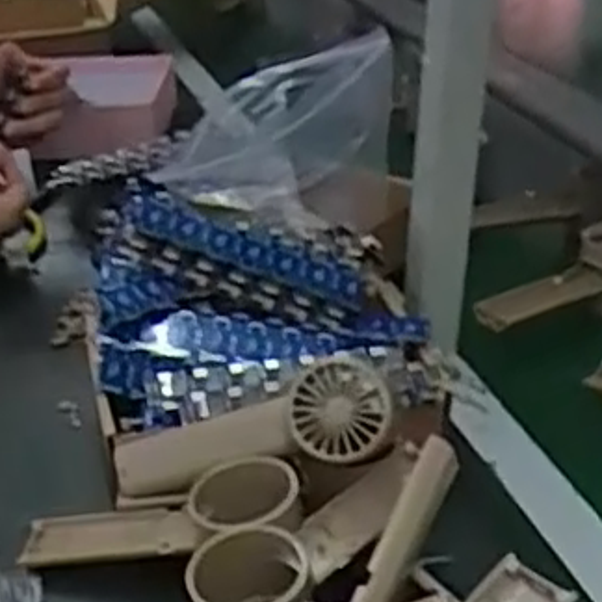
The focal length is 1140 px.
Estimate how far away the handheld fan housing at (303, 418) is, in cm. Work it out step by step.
Edges: (112, 451), (394, 404)
Real size ≈ 15.4 cm
Apparent size = sqrt((394 - 112)^2 + (451 - 404)^2) = 286 px
Distance = focal length * real size / apparent size = 1140 * 15.4 / 286 = 61.4 cm
